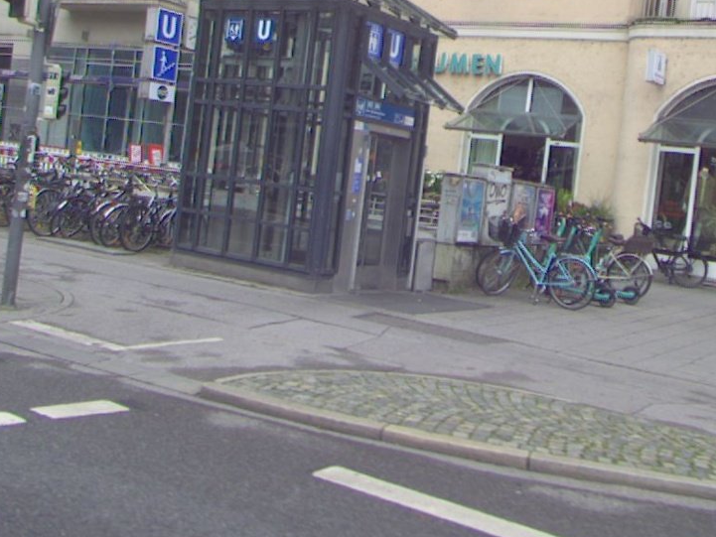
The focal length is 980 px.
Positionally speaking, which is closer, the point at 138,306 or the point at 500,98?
the point at 138,306

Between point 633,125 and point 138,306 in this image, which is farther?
point 633,125

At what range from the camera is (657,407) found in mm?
7811

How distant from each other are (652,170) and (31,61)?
20430 millimetres

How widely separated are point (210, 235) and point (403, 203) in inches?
103

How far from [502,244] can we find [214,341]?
23.8ft

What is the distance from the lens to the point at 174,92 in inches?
861

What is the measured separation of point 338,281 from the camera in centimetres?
1220

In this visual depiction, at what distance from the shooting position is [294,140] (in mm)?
12282

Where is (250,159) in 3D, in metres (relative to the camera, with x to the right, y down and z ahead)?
(-1.53, -1.52, 14.14)

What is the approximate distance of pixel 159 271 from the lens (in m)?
12.4

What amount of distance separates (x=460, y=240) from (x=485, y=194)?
84cm

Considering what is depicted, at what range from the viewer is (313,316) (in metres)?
10.1

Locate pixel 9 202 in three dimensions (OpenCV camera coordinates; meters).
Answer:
(-5.38, -0.99, 15.54)

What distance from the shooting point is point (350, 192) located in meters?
12.1

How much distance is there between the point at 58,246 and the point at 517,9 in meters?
12.2

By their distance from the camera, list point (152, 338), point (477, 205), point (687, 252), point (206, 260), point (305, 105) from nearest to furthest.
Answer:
1. point (152, 338)
2. point (305, 105)
3. point (206, 260)
4. point (477, 205)
5. point (687, 252)

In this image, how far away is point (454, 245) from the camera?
13.8m

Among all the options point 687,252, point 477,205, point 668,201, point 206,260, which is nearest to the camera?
point 206,260

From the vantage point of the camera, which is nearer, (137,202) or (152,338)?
(152,338)

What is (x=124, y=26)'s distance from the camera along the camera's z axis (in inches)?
1138

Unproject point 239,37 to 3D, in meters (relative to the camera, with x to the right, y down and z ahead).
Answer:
(-1.51, -2.86, 12.52)

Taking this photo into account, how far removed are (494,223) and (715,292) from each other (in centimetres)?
626
